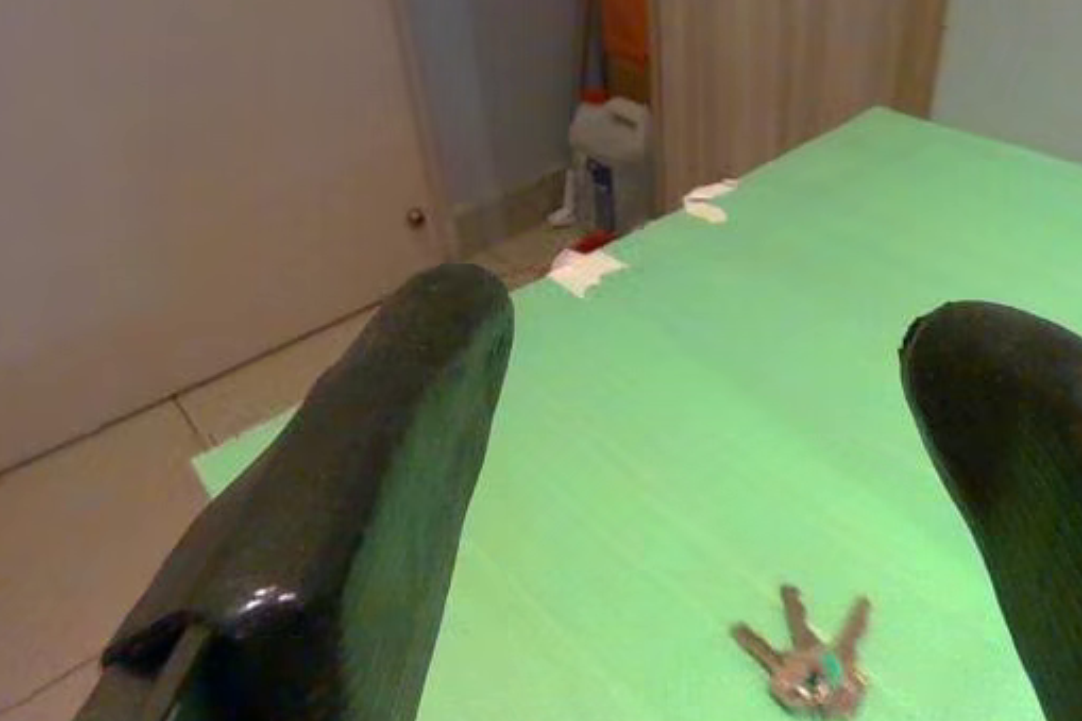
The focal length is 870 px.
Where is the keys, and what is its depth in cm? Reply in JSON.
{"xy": [808, 662], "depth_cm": 31.8}
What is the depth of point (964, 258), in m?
0.538
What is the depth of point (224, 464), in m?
0.423
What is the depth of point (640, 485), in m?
0.400
